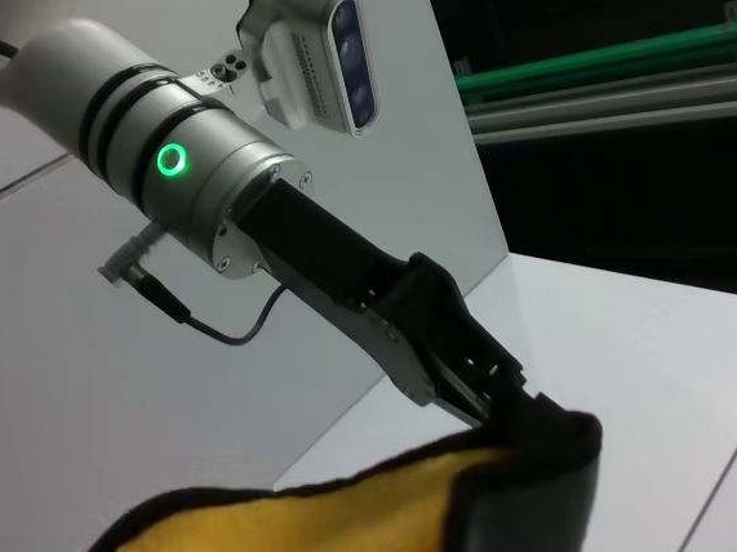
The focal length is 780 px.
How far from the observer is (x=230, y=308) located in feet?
2.646

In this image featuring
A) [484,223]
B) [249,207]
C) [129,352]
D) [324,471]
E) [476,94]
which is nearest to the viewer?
[249,207]

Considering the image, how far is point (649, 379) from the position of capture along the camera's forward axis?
0.807 m

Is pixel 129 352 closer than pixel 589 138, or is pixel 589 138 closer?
pixel 129 352

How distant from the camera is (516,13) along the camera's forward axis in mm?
2584

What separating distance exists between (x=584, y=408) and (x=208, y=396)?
0.386 metres

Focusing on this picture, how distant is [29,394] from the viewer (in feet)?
2.268

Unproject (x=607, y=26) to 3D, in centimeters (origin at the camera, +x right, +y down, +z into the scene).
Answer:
(72.2, -75.6, 238.0)

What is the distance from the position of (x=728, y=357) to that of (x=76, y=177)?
648mm

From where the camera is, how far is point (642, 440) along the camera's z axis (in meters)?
0.753

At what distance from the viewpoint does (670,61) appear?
7.383ft

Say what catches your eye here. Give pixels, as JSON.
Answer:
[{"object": "towel", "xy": [332, 529]}]

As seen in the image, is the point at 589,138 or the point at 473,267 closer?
the point at 473,267

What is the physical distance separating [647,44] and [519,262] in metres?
1.517

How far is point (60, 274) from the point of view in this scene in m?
0.691

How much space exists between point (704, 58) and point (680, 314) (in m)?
1.578

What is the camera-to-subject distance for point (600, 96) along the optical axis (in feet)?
7.639

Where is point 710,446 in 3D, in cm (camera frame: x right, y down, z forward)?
(31.0, 15.5, 71.9)
